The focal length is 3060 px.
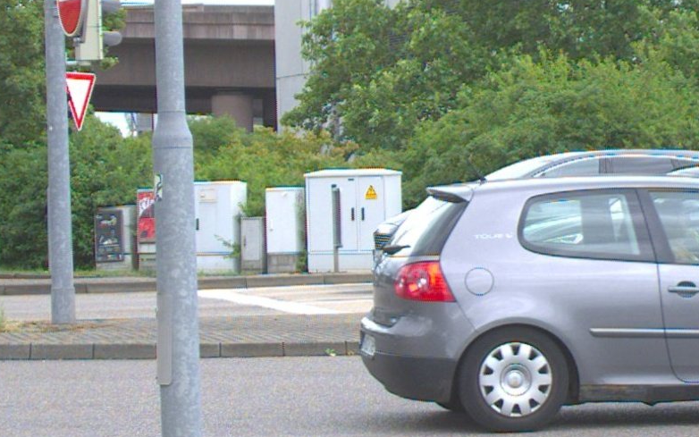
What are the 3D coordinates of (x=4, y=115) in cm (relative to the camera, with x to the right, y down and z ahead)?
(-658, -194, 5842)

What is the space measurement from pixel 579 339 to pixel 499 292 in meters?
0.52

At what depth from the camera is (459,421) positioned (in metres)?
17.2

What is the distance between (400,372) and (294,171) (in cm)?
3674

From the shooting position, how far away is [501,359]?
1732 cm

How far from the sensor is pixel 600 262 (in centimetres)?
1736

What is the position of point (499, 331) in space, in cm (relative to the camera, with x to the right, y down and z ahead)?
(84, 63, 1722)

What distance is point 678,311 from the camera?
1733cm

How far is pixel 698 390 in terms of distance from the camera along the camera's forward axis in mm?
17366

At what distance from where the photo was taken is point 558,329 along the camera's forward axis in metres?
17.2

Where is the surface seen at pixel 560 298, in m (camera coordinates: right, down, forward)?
(1.19, 0.45, 17.27)

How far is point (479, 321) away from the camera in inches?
678

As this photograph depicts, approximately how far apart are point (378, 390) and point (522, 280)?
3.40ft

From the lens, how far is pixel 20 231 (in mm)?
54959

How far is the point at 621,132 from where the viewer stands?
51918mm
